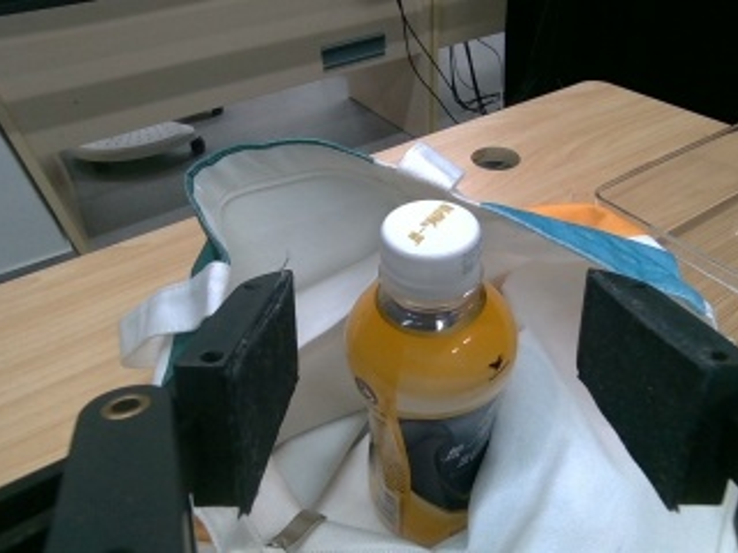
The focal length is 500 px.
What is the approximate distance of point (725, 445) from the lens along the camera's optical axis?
6.8 centimetres

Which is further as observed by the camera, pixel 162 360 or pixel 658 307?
pixel 162 360

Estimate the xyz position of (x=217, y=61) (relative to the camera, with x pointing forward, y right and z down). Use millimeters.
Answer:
(1329, -397, -568)

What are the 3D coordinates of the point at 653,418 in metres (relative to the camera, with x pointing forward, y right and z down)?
(0.076, 0.045, 0.022)

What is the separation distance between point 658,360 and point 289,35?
4.911 ft

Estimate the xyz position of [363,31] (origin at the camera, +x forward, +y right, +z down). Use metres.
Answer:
(1.483, -0.016, -0.730)

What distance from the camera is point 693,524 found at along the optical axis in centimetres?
21.7

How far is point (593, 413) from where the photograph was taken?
0.225 m

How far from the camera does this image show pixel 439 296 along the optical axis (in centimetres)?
14.4

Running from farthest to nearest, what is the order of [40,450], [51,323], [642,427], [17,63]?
[17,63]
[51,323]
[40,450]
[642,427]

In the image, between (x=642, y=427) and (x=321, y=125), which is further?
(x=321, y=125)

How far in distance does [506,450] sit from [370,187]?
132 millimetres

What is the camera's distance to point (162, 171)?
5.874 ft

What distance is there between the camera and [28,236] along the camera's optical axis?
1297mm

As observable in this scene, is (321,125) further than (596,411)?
Yes

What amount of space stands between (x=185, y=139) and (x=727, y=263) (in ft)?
5.858

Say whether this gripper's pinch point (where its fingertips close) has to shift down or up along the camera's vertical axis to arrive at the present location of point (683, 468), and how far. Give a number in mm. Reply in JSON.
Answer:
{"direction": "down", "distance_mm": 20}

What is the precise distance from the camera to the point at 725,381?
2.55 inches

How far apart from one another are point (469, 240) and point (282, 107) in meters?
2.172

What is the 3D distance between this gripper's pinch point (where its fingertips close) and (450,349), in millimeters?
43

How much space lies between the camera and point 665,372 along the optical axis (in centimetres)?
7.3

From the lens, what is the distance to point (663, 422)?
74 millimetres

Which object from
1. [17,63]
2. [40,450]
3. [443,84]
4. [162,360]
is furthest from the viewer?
[443,84]

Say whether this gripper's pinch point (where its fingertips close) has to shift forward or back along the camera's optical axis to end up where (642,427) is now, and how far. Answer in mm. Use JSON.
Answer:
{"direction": "back", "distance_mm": 34}

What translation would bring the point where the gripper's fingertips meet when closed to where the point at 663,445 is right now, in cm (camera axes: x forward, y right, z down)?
(-3.9, 3.1, 1.8)

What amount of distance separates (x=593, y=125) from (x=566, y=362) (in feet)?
1.329

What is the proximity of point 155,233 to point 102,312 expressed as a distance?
97mm
